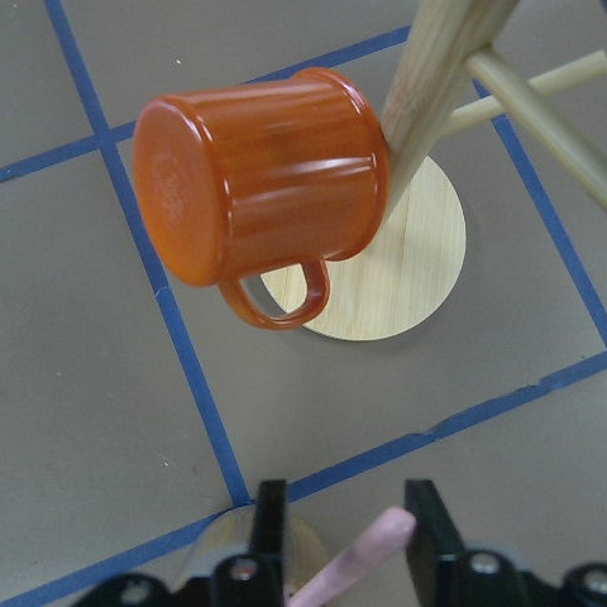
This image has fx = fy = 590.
gripper aperture needed for the orange mug? Tell me briefly. -> In reality, the orange mug is 9.2 centimeters wide.
Tell me the distance between the camera and the orange mug. Answer in a sentence. -> The range from the camera to the orange mug is 18.7 centimeters.
